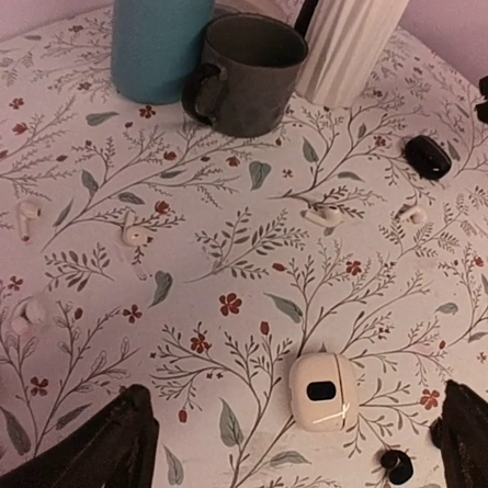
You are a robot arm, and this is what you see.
How far should you strafe to line up with the charging case located at [320, 381], in m? Format: JSON Positive means right.

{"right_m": 0.014}

How far off are the gripper fingertips from the white earbud located at [29, 211], in m? Format: JSON

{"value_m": 0.250}

How far past the fingertips, in the pointing direction, is the charging case located at [320, 381], in m? Format: JSON

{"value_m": 0.092}

